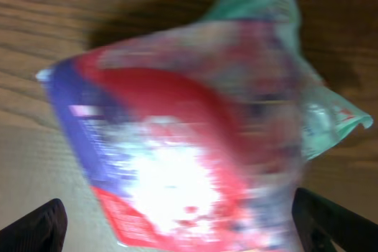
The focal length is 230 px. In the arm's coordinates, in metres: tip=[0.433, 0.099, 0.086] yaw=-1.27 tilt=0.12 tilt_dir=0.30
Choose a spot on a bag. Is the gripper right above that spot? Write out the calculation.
Bag: at (189, 136)
Where the gripper would land: (172, 137)
Offset right in the image ≈ 0.007 m
Offset up in the image ≈ 0.028 m
Image right, in the arm's axes = (cos(yaw), sin(yaw)) = (cos(-1.27), sin(-1.27)) = (0.296, -0.955)
Image up, in the arm's axes = (-sin(yaw), cos(yaw)) = (0.955, 0.296)
Move = offset right × image right + offset up × image up = 0.007 × (0.296, -0.955) + 0.028 × (0.955, 0.296) = (0.029, 0.002) m
New position = tip + move = (0.433, 0.099) + (0.029, 0.002) = (0.462, 0.101) m
Length of the move = √(0.029² + 0.002²) = 0.029 m
Lined up (within 0.02 m)? 0.029 ≥ 0.02, so no
